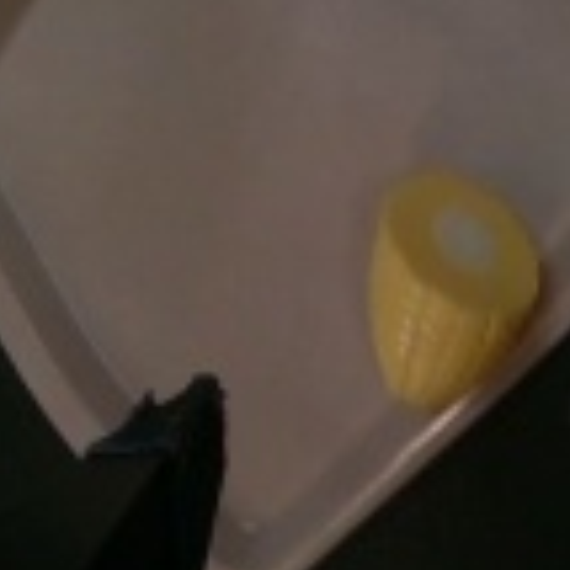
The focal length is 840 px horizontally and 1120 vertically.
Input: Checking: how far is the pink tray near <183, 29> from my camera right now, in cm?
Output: 20.6 centimetres.
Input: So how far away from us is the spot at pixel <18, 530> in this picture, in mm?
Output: 97 millimetres.
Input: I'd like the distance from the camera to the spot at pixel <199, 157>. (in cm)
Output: 21.3 centimetres.
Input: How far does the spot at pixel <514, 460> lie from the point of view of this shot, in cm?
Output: 21.2 centimetres.
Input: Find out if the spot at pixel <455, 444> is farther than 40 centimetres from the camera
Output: No.
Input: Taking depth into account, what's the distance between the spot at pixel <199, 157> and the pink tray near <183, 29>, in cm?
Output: 2.4 centimetres.
